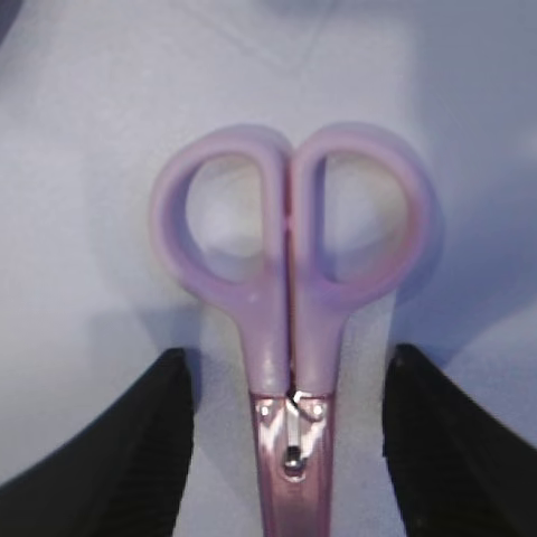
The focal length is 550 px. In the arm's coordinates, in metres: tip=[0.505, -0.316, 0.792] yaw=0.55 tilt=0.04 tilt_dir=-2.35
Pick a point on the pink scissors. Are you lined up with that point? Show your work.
Pink scissors: at (291, 324)
Where the gripper would land: (286, 362)
Offset right in the image ≈ 0.001 m
Offset up in the image ≈ 0.012 m
Image right, in the arm's axes = (cos(yaw), sin(yaw)) = (cos(0.55), sin(0.55)) = (0.853, 0.523)
Image up, in the arm's axes = (-sin(yaw), cos(yaw)) = (-0.523, 0.853)
Move = offset right × image right + offset up × image up = 0.001 × (0.853, 0.523) + 0.012 × (-0.523, 0.853) = (-0.005, 0.011) m
Target = tip + move = (0.505, -0.316) + (-0.005, 0.011) = (0.500, -0.305) m
Length of the move = √((-0.005)² + 0.011²) = 0.012 m
Lined up (within 0.02 m)? 0.012 < 0.02, so yes
